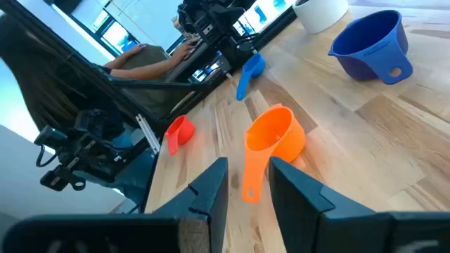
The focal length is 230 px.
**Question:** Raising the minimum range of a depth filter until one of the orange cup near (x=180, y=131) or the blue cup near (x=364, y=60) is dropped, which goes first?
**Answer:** the blue cup

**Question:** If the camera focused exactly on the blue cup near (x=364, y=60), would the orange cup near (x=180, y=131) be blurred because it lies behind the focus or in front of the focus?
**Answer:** behind the focus

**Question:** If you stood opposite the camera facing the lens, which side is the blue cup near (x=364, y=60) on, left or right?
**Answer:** left

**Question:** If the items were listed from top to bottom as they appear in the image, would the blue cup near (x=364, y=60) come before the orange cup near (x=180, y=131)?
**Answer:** yes

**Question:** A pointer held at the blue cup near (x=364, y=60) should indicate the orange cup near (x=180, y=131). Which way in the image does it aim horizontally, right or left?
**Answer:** left

